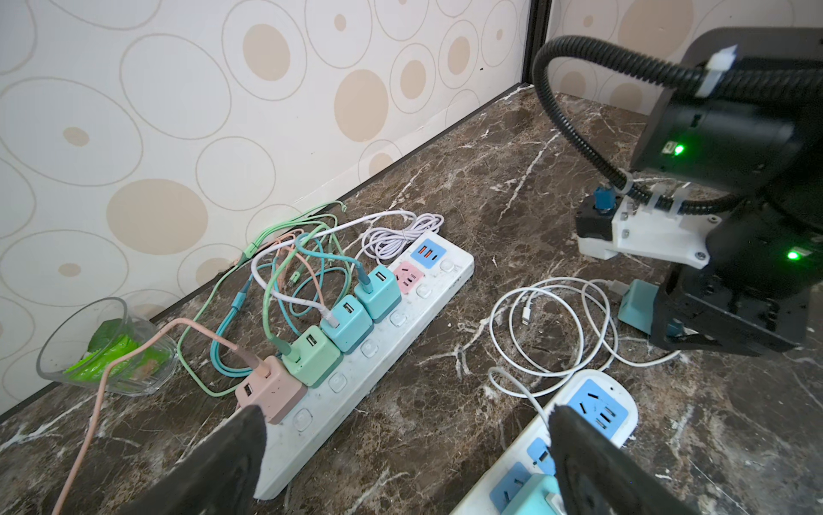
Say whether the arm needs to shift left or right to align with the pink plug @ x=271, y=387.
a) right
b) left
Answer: b
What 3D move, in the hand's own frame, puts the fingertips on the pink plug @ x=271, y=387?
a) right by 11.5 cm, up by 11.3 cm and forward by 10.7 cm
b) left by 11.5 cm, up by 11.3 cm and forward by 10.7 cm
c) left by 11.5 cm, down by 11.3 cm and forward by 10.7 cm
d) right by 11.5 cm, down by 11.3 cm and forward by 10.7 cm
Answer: c
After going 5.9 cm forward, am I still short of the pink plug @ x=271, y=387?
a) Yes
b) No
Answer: a
